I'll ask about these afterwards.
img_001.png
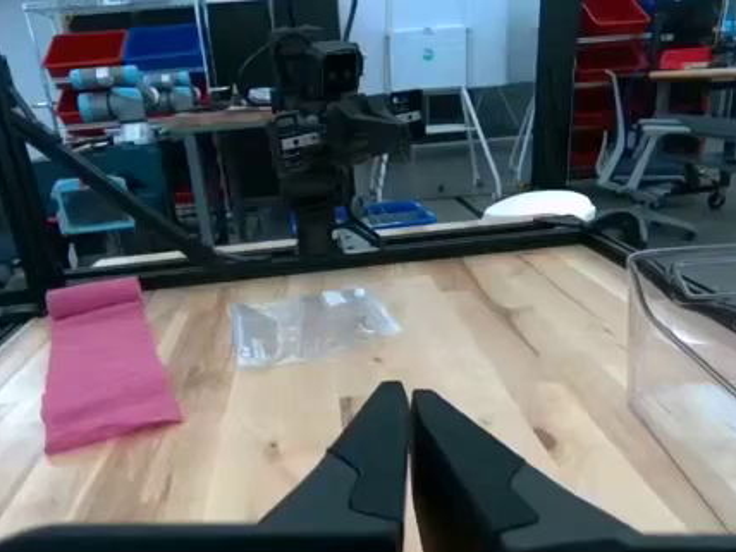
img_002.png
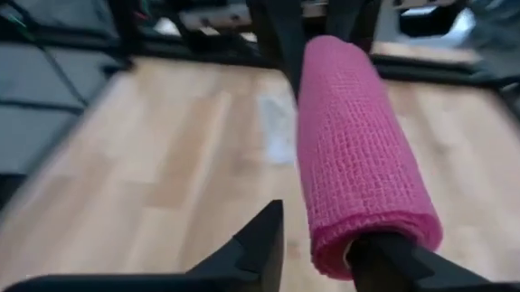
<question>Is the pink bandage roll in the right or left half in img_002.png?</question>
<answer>right</answer>
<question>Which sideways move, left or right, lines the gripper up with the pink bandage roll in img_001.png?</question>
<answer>left</answer>
